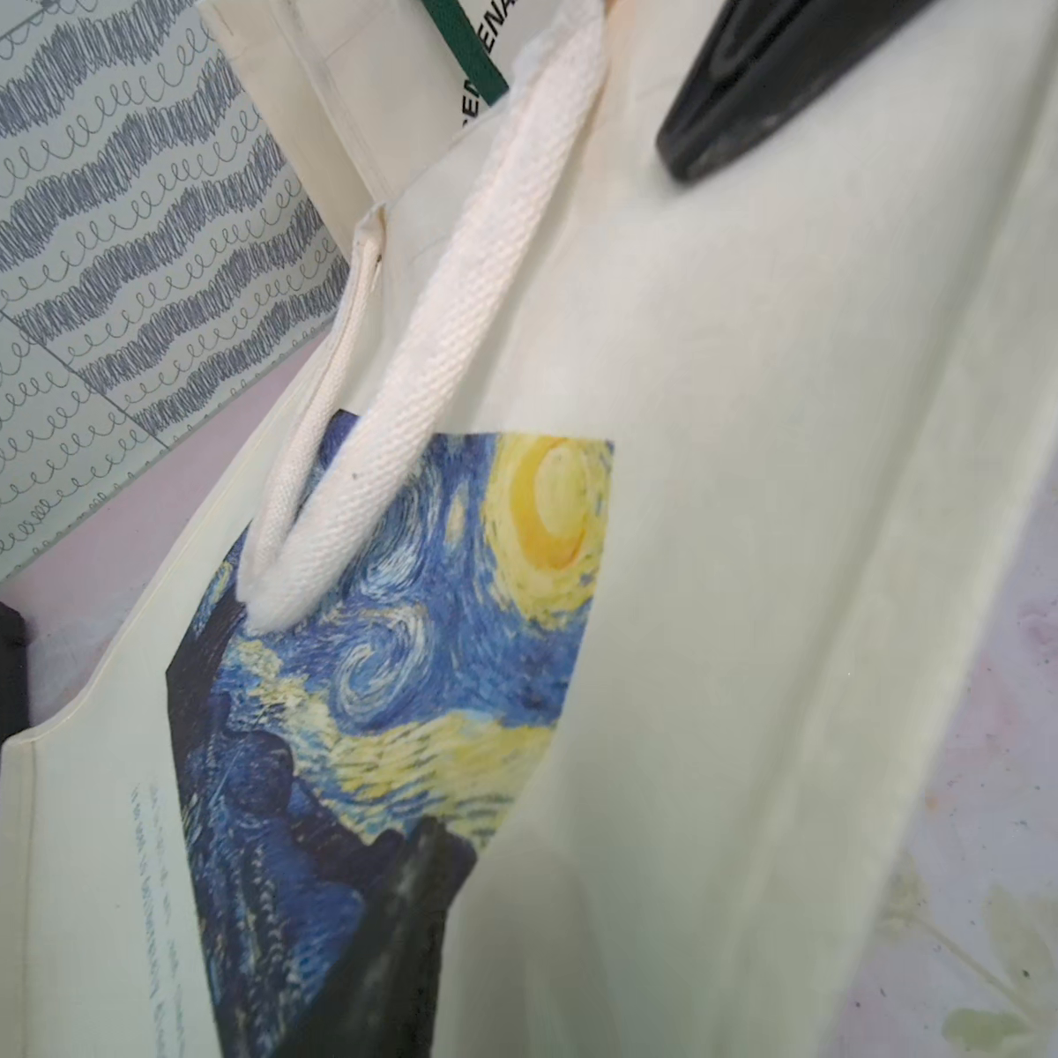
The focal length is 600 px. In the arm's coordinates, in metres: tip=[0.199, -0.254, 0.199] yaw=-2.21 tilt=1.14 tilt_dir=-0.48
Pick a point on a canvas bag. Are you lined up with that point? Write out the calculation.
Canvas bag: pixel (794, 343)
Spot straight below the gripper: (698, 931)
Gap right in the image ≈ 0.052 m
Gap up in the image ≈ 0.050 m
Image right, in the arm's axes = (cos(yaw), sin(yaw)) = (cos(-2.21), sin(-2.21)) = (-0.597, -0.803)
Image up, in the arm's axes = (-sin(yaw), cos(yaw)) = (0.803, -0.597)
Move = gap right · image right + gap up · image up = 0.052 · (-0.597, -0.803) + 0.050 · (0.803, -0.597) = (0.009, -0.072) m
Goal = tip + move = (0.199, -0.254) + (0.009, -0.072) = (0.208, -0.326) m
Length of the move = √(0.009² + (-0.072)²) = 0.073 m
Lined up (within 0.02 m)? 0.073 ≥ 0.02, so no
